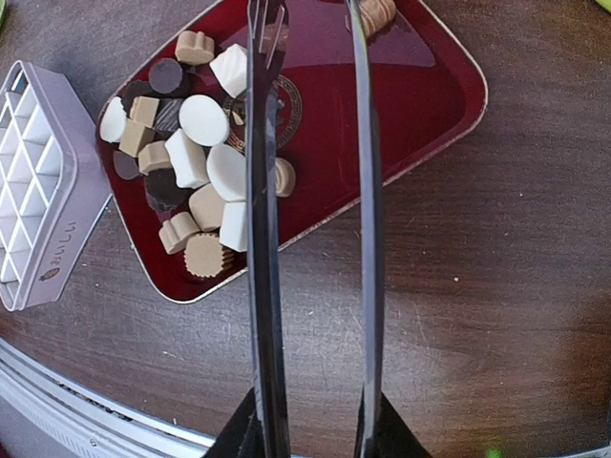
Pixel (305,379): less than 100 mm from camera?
No.

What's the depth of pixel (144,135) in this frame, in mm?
197 mm.

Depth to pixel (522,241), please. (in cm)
16.2 cm.

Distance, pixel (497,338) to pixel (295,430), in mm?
151 mm.

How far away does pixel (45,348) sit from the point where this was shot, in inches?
10.7 in.

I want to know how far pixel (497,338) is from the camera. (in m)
0.167 m.

